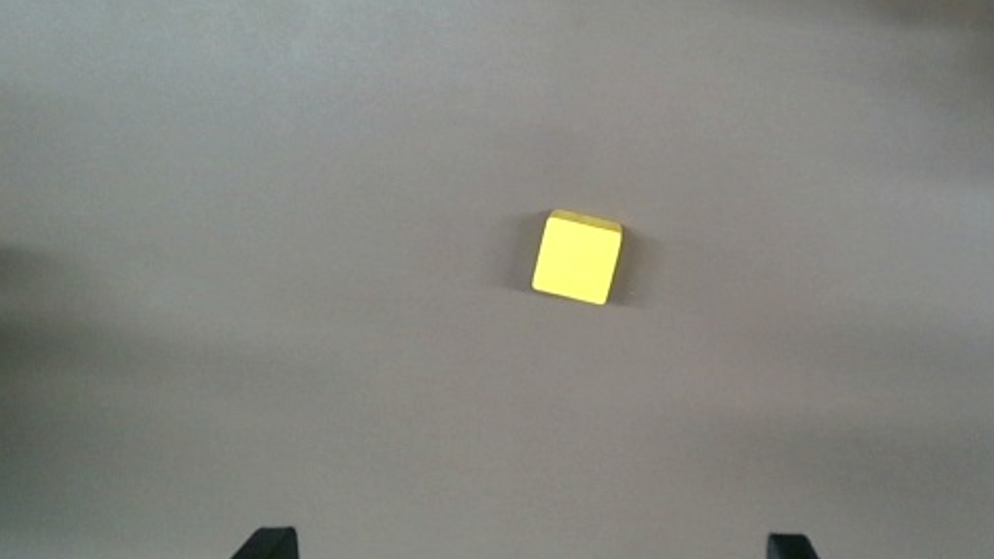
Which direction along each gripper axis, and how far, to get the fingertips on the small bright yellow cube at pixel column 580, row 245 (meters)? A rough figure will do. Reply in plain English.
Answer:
I'd say 0.01 m to the right, 0.03 m up and 0.36 m forward.
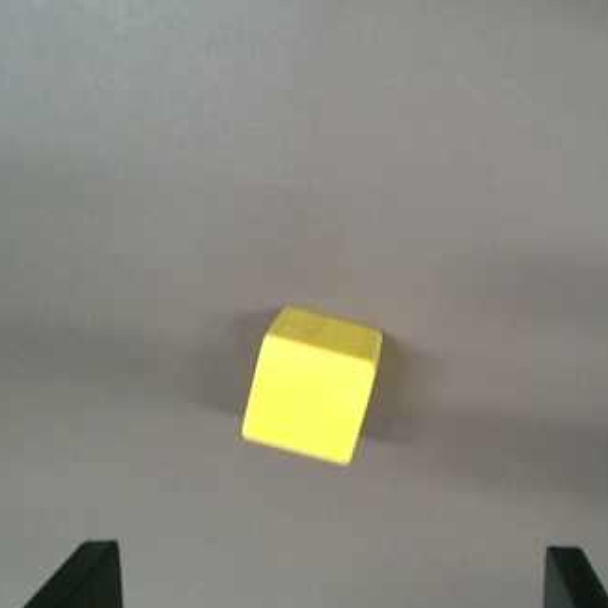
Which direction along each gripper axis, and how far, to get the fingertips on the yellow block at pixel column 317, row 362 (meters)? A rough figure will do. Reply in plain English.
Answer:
I'd say 0.02 m to the left, 0.02 m up and 0.15 m forward.
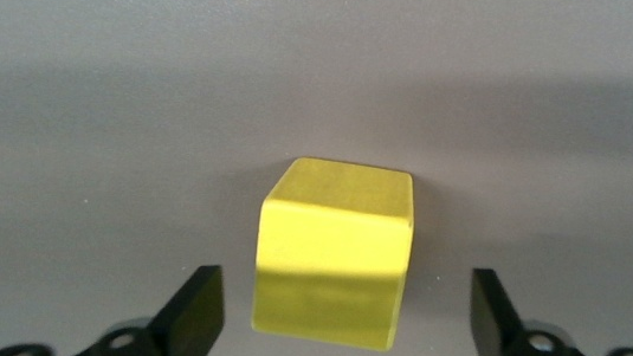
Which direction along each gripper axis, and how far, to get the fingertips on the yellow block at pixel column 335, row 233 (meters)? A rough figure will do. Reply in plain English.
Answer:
I'd say 0.00 m to the left, 0.02 m up and 0.01 m back.
